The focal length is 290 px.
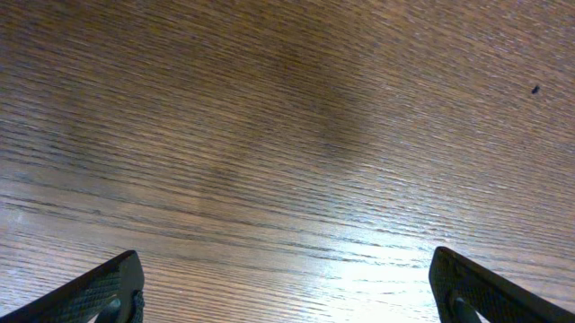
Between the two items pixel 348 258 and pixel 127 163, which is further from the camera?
pixel 348 258

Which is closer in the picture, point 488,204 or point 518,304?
point 518,304

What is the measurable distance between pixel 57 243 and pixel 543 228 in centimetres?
21.6

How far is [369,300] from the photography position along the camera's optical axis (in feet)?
0.46

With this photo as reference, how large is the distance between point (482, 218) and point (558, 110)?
2.16 inches

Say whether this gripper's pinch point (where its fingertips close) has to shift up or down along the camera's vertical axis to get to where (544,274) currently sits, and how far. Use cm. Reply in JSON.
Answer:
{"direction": "down", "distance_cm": 2.4}

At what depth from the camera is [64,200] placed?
11.1 centimetres

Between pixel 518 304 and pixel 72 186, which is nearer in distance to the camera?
pixel 518 304

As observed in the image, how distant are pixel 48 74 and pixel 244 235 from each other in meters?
0.09

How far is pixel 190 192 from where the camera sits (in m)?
0.12

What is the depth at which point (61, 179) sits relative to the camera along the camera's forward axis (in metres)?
0.11

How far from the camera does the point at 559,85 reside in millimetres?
119

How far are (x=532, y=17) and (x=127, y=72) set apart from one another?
15.2 centimetres

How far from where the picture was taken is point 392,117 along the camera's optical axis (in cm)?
11.5

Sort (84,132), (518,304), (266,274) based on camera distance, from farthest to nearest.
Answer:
(266,274) > (84,132) > (518,304)

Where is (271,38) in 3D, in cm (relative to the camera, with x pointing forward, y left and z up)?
(10.3, 0.6, 4.4)

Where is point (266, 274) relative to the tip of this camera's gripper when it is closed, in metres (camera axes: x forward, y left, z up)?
(0.034, 0.009, -0.016)

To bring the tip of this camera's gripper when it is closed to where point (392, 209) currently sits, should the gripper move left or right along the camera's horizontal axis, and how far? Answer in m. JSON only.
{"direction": "right", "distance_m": 0.046}

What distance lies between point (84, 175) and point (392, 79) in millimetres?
122

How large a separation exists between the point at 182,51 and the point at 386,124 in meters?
0.08

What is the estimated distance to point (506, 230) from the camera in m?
0.14

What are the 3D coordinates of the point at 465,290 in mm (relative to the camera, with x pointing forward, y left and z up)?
(77, -47, -34)

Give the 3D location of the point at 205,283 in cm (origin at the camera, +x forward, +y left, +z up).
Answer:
(12.7, 3.6, -5.3)

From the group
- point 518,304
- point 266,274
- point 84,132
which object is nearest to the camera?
point 518,304

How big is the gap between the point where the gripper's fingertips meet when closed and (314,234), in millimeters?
33

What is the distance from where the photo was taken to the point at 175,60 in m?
0.10

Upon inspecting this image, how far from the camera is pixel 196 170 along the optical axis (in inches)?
4.44
